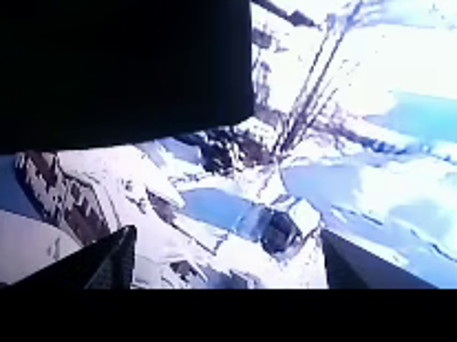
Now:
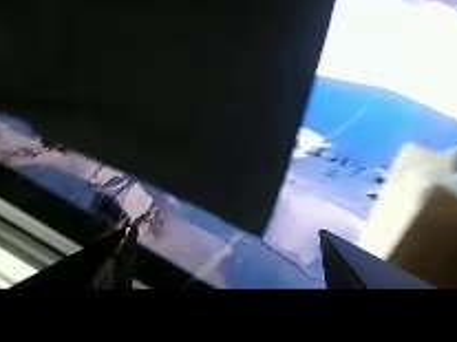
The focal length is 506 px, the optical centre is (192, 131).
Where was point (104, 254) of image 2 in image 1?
on the gripper
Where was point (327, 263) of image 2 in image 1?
on the gripper
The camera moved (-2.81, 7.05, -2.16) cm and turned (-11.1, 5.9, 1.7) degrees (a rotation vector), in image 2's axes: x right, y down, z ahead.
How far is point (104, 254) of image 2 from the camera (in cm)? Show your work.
Match in image 1: it moves with the camera, so can't triangulate
Depth ≈ 13.8 cm
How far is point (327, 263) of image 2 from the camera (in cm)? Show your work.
Match in image 1: it moves with the camera, so can't triangulate
Depth ≈ 15.5 cm
